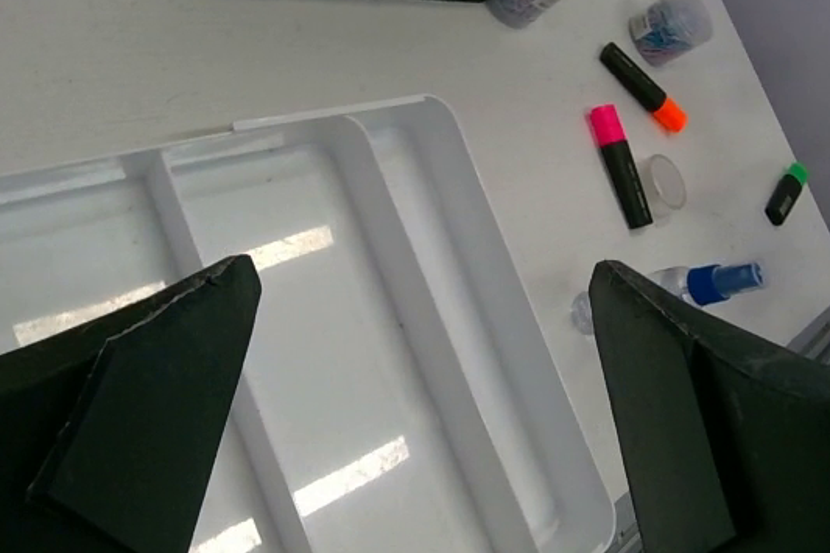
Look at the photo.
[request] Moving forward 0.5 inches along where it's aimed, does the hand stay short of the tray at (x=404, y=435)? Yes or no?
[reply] yes
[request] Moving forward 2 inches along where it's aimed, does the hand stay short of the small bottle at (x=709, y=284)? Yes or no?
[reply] yes
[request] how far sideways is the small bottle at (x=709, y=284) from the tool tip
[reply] right 0.159 meters
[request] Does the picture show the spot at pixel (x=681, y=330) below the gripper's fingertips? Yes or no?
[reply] yes
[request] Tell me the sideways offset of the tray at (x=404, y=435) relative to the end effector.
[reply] left 0.015 meters
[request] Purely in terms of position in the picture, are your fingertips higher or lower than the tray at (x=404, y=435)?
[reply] higher
